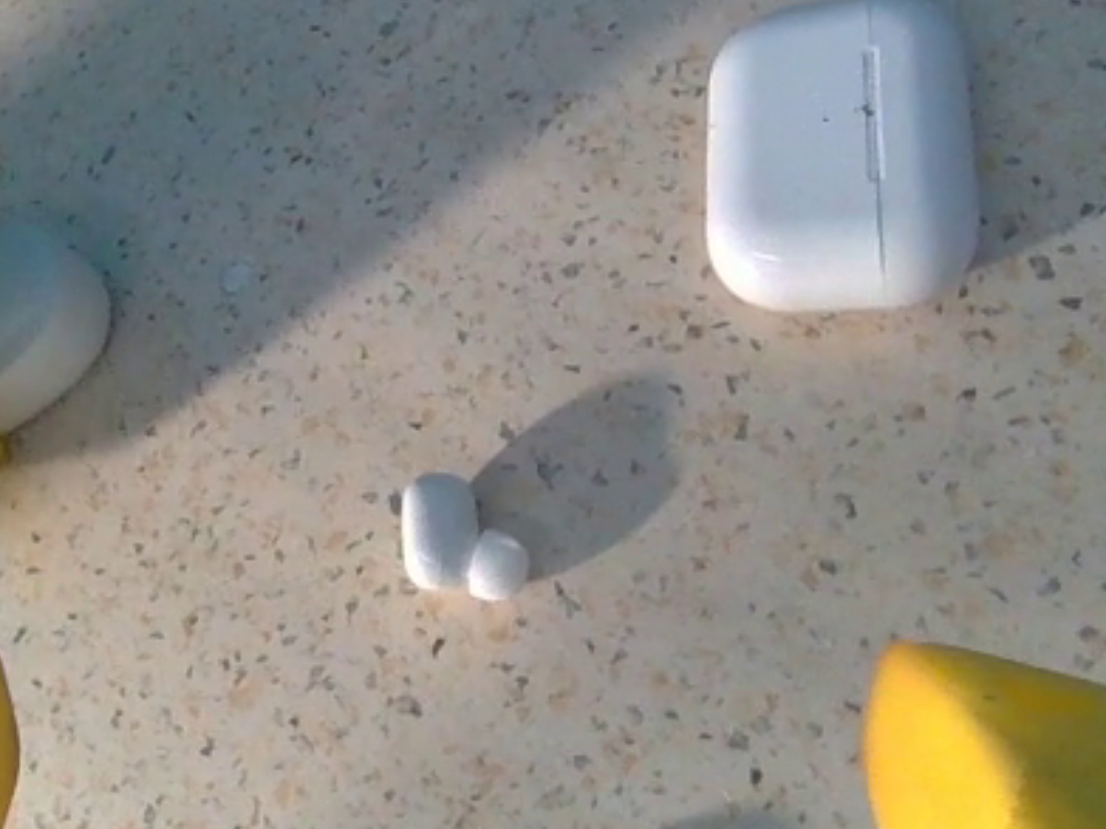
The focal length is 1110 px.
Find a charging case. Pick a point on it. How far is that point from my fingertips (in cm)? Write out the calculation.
Where the fingertips would meet: at (436, 705), depth: about 9.3 cm
Charging case: at (841, 171), depth: about 18.5 cm
Ahead = object depth - fingertip depth = 18.5 - 9.3 = 9.2 cm
Right of the fingertips: about 6.9 cm
Down from the fingertips: about -5.5 cm
Straight-line distance = sqrt(ahead^2 + right^2 + down^2) = sqrt(9.2^2 + 6.9^2 + (-5.5)^2) = 12.7 cm
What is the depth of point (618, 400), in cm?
20.9
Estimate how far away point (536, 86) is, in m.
0.25
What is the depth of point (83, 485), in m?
0.26
